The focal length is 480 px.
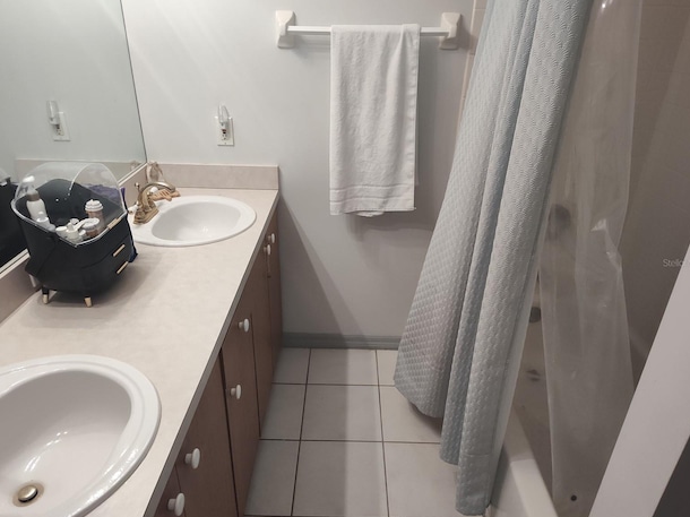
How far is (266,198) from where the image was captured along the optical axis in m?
1.85

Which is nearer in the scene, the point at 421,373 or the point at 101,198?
the point at 101,198

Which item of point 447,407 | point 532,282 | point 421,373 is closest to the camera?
point 532,282

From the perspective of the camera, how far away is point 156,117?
184 centimetres

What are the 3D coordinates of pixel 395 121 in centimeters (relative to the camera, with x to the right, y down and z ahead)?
(18, -49, 172)

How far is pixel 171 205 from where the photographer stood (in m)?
1.76

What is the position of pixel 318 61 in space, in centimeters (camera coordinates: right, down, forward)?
(-9, -70, 173)

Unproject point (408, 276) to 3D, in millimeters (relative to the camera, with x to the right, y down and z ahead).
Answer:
(281, 80, 2119)

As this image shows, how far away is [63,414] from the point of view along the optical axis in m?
0.94

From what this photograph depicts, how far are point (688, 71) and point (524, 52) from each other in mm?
755

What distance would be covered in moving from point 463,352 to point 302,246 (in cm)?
93

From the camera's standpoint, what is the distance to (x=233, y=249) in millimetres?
1443

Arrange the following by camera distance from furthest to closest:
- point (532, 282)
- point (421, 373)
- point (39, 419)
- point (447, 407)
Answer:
point (421, 373) → point (447, 407) → point (532, 282) → point (39, 419)

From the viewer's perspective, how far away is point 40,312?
1.12 m

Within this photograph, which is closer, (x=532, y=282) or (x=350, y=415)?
(x=532, y=282)

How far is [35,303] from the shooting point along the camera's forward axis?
3.80 ft

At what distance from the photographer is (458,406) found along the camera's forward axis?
56.1 inches

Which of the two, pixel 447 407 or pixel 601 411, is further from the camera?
pixel 447 407

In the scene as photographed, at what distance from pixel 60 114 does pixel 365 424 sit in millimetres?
1490

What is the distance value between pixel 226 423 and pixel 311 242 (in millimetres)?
985

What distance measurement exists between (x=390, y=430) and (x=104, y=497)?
51.6 inches

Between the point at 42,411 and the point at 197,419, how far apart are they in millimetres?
289

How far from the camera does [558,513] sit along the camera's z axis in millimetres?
1261
